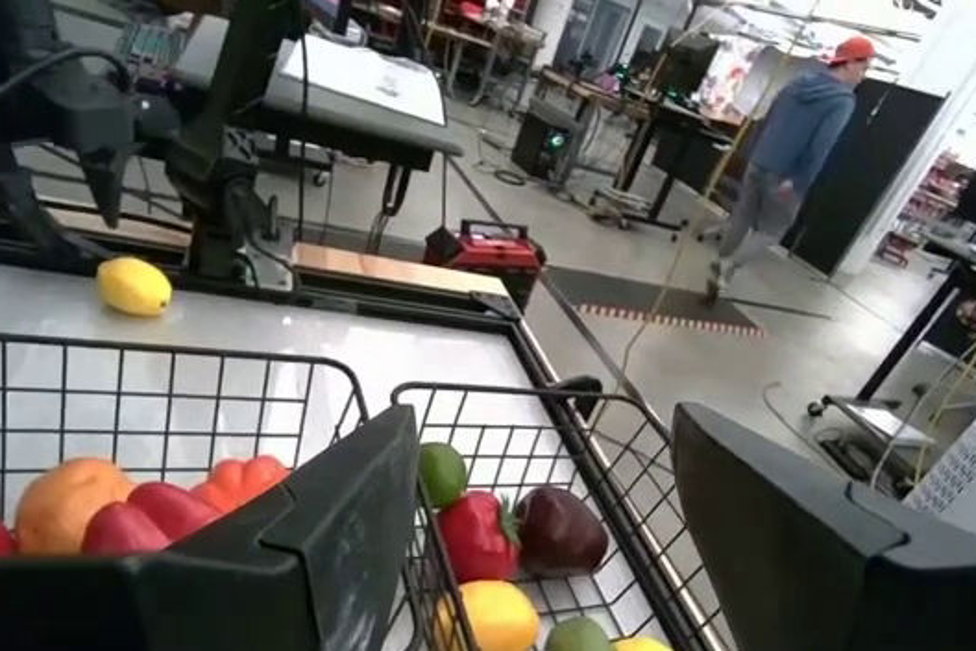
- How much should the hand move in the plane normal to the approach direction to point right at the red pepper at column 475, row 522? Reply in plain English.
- It's 2.3 cm left and 22.2 cm down in the gripper's frame.
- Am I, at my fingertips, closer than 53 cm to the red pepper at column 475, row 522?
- yes
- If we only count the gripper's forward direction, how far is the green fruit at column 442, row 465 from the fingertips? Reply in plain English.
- It's 28.9 cm.
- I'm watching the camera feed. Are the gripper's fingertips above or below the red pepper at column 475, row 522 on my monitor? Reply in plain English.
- The gripper's fingertips appear above the red pepper at column 475, row 522 in the image.
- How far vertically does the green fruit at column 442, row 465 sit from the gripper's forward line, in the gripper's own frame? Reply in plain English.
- 19.6 cm down.
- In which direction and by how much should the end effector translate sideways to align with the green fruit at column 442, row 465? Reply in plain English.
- From here, 4.8 cm left.
